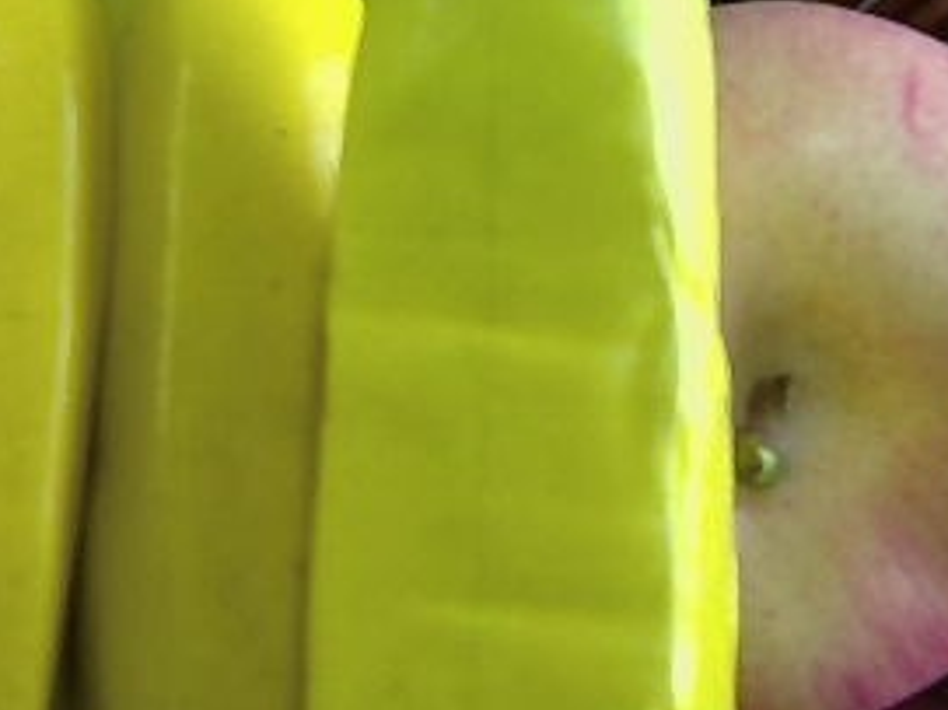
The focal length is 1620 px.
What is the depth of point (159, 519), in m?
0.148
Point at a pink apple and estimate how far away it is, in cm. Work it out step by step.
Position in the image: (928, 299)
Opposite edges: (918, 33), (947, 672)
Apparent span = √((947 − 918)² + (672 − 33)²) = 640 px
Actual span ≈ 6.8 cm
Depth = focal length × actual span ÷ apparent span = 1620 × 6.8 ÷ 640 = 17.2 cm
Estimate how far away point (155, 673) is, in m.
0.147
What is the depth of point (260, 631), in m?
0.147
